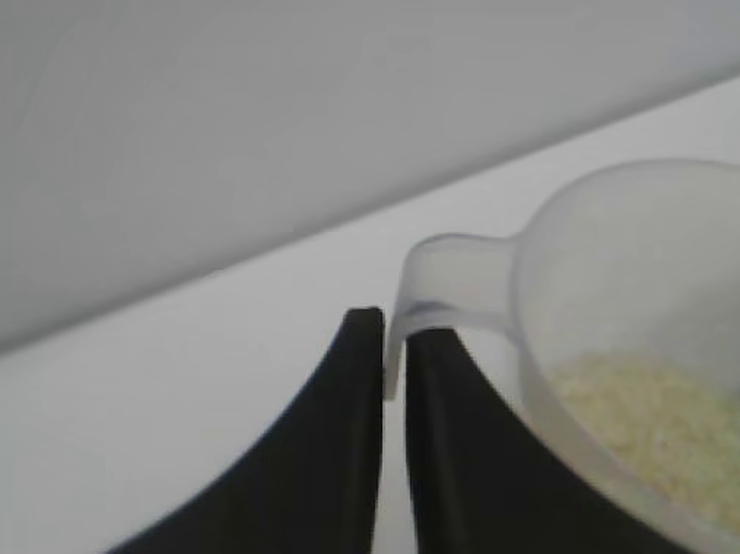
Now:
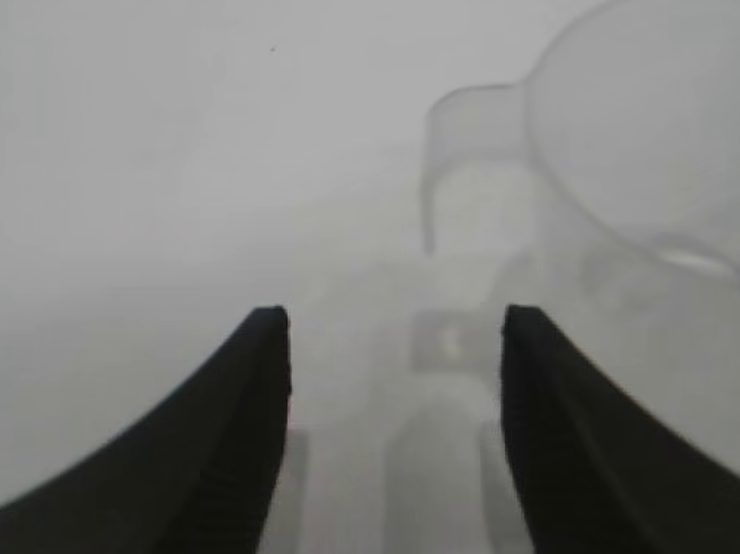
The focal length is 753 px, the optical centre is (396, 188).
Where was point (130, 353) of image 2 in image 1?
out of view
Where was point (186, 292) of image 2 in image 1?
out of view
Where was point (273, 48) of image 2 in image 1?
[141, 481]
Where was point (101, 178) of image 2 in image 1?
out of view
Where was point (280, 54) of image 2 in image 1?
[150, 487]
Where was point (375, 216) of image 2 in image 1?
out of view
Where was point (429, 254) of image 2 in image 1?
out of view
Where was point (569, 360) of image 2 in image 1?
on the gripper
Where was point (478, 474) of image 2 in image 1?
out of view
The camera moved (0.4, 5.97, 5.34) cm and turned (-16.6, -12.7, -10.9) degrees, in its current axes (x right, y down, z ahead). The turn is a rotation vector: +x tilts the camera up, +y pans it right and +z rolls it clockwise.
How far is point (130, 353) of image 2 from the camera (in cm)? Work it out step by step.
In image 1: out of view, so can't triangulate
Depth by eye ~ 18.8 cm
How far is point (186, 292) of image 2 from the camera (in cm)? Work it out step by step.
In image 1: out of view, so can't triangulate
Depth by eye ~ 20.0 cm
